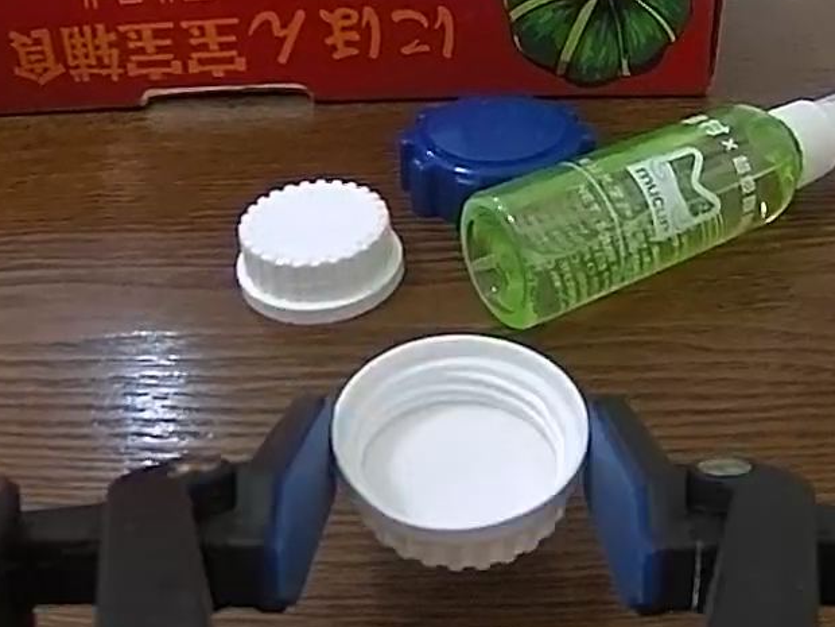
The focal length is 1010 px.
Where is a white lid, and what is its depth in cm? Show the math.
Pixel: (319, 248)
Opposite edges: (240, 252), (402, 252)
Size in the image = 402 - 240 = 162 px
Real size: about 3.8 cm
Depth = focal length * real size / size in the image = 1010 * 3.8 / 162 = 23.7 cm
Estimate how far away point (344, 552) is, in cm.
16.9
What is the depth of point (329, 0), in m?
0.303
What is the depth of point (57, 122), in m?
0.324
